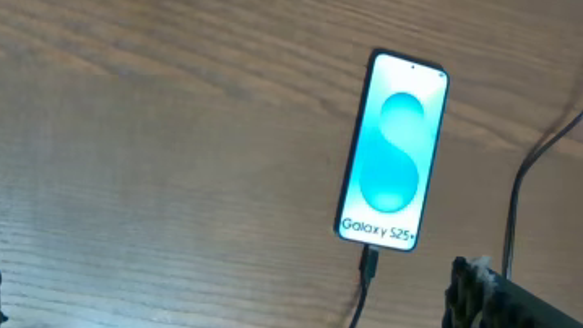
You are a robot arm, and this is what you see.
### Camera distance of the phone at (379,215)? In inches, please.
17.2 inches from the camera.

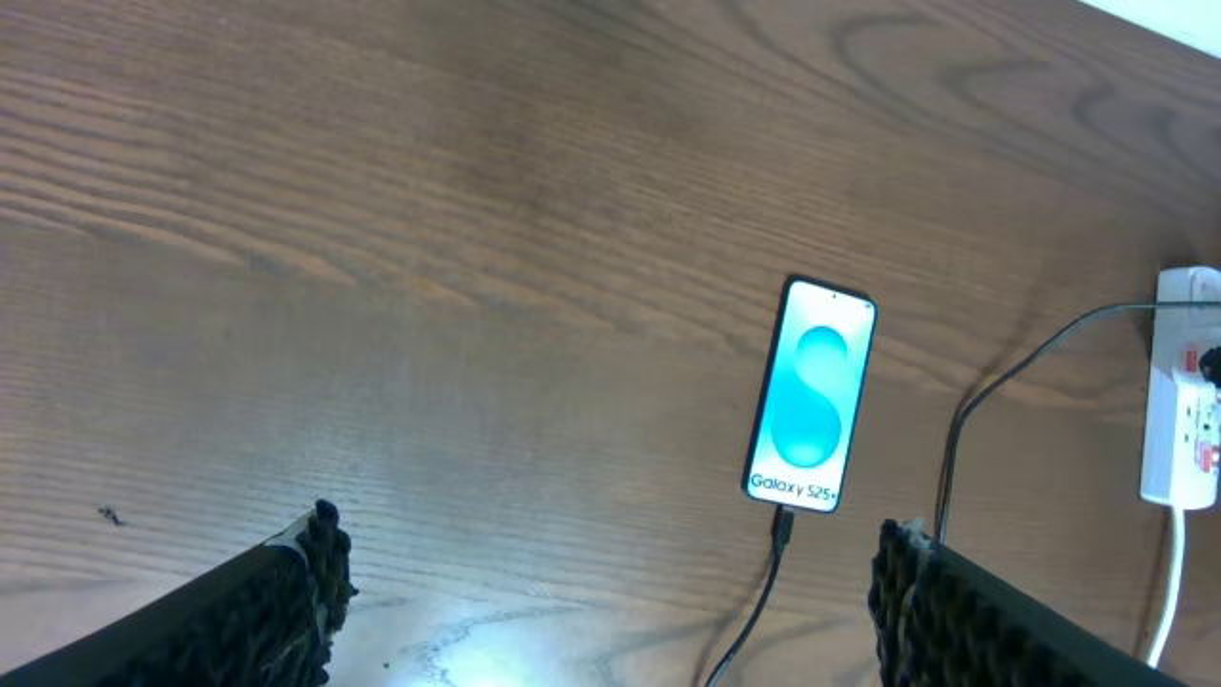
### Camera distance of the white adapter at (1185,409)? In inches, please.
20.3 inches from the camera.

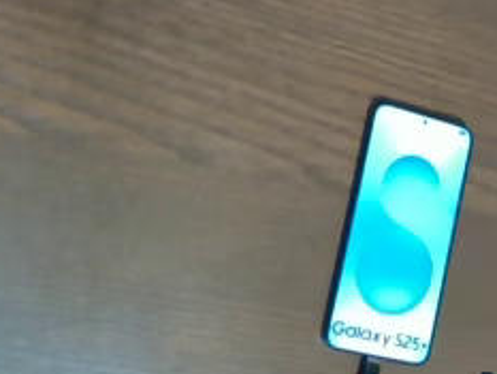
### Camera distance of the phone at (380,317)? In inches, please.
17.2 inches from the camera.

